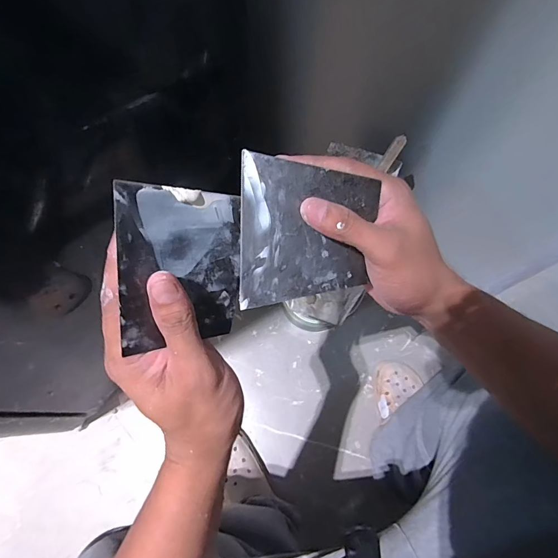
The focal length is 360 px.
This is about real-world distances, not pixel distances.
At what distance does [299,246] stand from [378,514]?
706mm

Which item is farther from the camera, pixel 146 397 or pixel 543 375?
pixel 543 375

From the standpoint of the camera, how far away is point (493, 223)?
547 mm

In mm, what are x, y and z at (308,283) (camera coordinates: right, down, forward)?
(22, 2, 268)

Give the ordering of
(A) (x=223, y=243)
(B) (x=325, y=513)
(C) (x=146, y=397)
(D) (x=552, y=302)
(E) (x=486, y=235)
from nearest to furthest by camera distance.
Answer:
(C) (x=146, y=397)
(A) (x=223, y=243)
(D) (x=552, y=302)
(E) (x=486, y=235)
(B) (x=325, y=513)

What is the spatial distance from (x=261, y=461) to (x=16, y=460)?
499 mm

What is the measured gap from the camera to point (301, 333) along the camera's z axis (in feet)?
2.82

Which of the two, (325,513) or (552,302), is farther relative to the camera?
(325,513)

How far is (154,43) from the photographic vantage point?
495mm

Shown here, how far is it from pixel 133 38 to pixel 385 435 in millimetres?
789

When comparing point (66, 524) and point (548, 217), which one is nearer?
point (548, 217)

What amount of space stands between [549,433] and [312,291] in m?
0.23

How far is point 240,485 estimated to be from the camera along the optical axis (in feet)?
2.26

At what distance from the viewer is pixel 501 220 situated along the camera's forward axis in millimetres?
535

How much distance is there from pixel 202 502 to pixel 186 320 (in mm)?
126

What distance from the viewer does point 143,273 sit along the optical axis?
204 millimetres

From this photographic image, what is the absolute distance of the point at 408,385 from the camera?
0.78m

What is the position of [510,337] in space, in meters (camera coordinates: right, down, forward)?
(0.175, 0.044, 0.275)

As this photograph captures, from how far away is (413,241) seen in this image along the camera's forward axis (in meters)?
0.24

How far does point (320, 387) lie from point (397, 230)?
647 mm

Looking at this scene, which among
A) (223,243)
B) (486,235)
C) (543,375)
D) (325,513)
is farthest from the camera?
(325,513)

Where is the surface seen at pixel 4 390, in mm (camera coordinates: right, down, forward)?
(-335, 134, 449)

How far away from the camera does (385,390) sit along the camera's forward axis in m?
0.78
